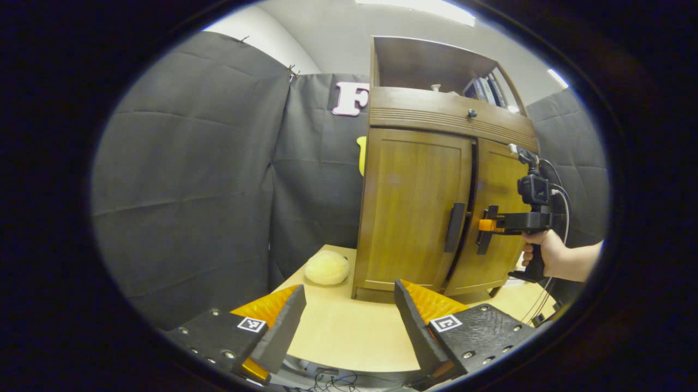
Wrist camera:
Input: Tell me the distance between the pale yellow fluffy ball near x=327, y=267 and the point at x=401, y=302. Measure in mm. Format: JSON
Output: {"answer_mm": 562}
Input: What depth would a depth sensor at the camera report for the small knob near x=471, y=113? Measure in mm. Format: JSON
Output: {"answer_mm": 350}
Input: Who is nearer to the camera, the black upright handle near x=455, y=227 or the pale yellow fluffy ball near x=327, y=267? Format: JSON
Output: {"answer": "black upright handle"}
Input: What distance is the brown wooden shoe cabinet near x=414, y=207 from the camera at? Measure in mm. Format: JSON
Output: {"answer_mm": 439}
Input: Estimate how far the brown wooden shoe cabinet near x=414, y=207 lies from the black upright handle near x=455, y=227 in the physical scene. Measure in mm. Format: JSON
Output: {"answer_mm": 133}
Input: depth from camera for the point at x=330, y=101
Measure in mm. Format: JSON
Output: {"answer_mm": 1059}
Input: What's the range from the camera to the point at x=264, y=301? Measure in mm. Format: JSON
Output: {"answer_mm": 100}
